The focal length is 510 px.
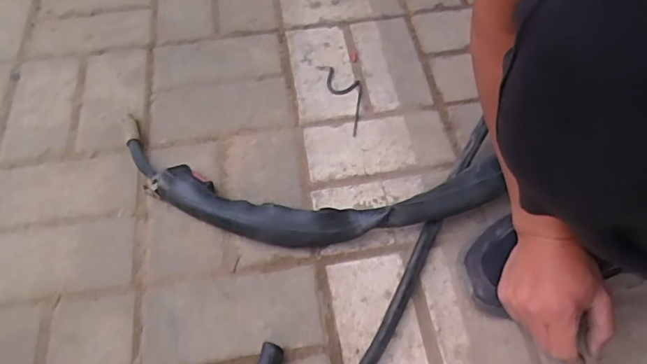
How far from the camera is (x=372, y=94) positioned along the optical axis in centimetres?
71.7

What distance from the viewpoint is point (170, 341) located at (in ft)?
1.740

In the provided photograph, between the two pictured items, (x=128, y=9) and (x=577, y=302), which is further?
(x=128, y=9)

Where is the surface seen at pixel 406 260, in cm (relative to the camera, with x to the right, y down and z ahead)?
(9.3, 8.8, 56.8)

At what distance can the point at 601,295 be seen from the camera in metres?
0.447

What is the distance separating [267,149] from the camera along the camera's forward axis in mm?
669

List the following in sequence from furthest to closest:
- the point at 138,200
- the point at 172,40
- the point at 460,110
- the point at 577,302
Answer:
the point at 172,40, the point at 460,110, the point at 138,200, the point at 577,302

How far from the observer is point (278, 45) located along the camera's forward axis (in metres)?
0.769

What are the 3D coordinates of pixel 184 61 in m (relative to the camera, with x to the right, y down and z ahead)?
(-0.207, -0.178, 0.752)

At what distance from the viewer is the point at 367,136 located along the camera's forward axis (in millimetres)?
672

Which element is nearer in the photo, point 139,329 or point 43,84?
point 139,329

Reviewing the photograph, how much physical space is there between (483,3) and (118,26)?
627 mm

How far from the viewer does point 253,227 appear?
0.572 meters

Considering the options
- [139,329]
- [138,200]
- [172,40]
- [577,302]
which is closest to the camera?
[577,302]

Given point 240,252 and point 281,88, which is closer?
point 240,252

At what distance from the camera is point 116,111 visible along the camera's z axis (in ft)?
2.249

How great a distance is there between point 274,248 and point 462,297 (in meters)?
0.214

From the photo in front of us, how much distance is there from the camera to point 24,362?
515 mm

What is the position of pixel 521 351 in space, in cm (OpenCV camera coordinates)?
(20.0, 17.0, 51.0)

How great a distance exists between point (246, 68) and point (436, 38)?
0.290m

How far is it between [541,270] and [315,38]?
0.488 meters

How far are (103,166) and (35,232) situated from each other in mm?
111

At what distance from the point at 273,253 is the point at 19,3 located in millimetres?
628
